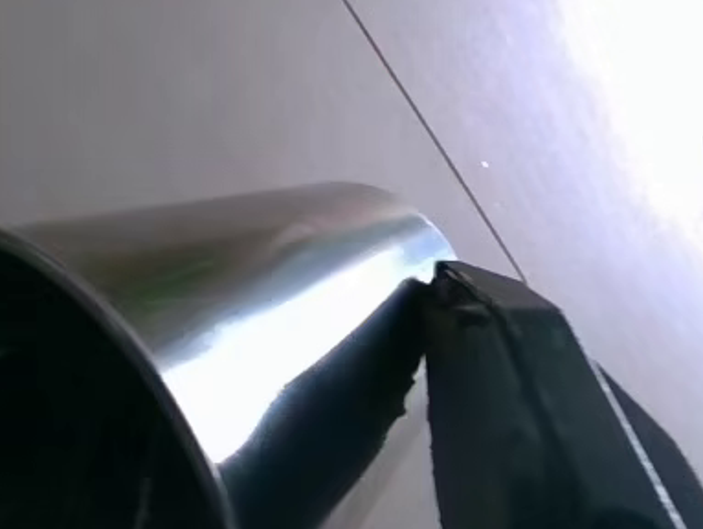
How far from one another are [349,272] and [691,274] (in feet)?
0.980

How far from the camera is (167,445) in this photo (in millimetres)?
64

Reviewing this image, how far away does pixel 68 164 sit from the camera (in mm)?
126

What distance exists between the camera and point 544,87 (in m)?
0.289

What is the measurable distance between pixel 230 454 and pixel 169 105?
0.102m

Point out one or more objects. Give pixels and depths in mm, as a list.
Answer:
- metal cup [180, 342]: 63 mm

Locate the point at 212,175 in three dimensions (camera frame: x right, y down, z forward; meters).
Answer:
(-0.030, -0.019, 0.151)

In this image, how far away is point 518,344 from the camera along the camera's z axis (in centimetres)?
7.0

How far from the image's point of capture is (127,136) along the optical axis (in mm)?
137

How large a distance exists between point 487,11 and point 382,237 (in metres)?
0.198

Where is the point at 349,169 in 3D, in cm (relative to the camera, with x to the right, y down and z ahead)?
(0.0, -2.5, 18.7)

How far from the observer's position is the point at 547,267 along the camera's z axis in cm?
24.9

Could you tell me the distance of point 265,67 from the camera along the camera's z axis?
6.83 inches

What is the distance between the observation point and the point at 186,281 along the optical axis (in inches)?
2.76

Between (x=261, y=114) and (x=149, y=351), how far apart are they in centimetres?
11.6

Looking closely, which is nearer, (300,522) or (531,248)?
(300,522)

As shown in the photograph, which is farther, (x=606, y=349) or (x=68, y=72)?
(x=606, y=349)
